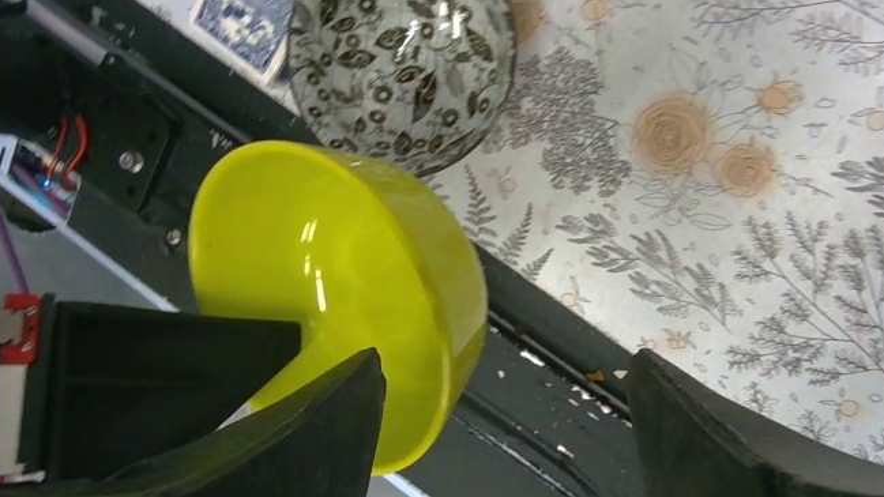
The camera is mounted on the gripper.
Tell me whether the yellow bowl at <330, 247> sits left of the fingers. yes
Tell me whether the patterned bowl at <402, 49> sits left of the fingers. yes
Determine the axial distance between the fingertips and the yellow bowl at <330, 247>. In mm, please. approximately 74 millimeters
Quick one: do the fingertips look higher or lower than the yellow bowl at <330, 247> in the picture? lower
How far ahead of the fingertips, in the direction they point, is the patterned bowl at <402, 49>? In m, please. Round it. approximately 0.22 meters
